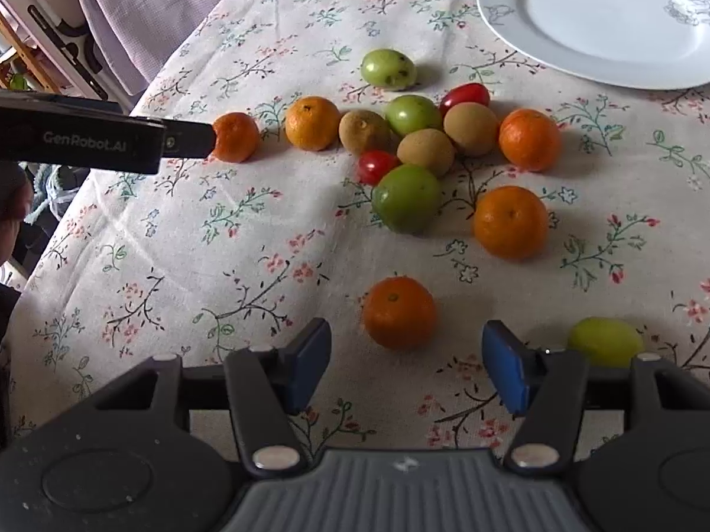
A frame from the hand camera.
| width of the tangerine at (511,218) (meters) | 0.033 |
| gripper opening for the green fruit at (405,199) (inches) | 1.2 |
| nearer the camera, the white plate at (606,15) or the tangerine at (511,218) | tangerine |
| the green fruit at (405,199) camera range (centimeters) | 20.1 |
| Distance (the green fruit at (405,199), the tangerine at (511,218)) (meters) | 0.049 |
